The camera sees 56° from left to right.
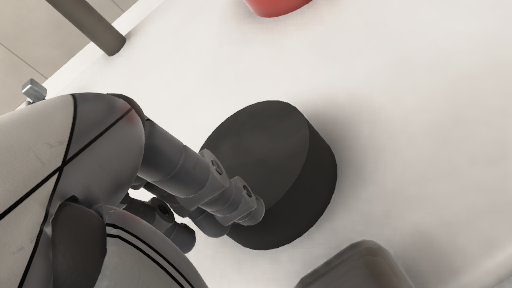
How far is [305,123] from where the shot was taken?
270mm

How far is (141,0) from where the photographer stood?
66.2cm

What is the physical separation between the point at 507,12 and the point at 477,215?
129mm

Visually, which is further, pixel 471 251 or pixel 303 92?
pixel 303 92

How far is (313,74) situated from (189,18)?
20.9 cm

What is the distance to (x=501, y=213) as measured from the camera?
21.9cm

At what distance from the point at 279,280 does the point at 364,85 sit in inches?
5.25

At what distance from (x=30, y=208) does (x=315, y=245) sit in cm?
20.6

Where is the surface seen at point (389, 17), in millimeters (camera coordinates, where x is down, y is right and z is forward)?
(-87, 91, 333)

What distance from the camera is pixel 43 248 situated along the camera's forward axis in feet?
0.244

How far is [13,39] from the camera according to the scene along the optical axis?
131.2 centimetres

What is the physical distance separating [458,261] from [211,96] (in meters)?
0.242

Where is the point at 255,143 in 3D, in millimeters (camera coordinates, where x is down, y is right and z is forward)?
(0, 0, 285)

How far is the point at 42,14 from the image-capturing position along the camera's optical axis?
1.295 m

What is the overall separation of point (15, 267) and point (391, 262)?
0.168 m

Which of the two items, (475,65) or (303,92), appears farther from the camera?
(303,92)

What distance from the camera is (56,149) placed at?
0.091m

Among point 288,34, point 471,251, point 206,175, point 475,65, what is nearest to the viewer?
point 206,175

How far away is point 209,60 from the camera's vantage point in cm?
43.5

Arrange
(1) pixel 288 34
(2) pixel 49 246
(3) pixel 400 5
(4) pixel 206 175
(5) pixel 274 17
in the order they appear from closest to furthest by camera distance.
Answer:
(2) pixel 49 246 → (4) pixel 206 175 → (3) pixel 400 5 → (1) pixel 288 34 → (5) pixel 274 17

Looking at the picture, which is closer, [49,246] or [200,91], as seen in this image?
[49,246]

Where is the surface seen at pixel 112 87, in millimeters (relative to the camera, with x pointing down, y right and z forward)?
(-60, -152, 516)

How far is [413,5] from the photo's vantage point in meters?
0.326
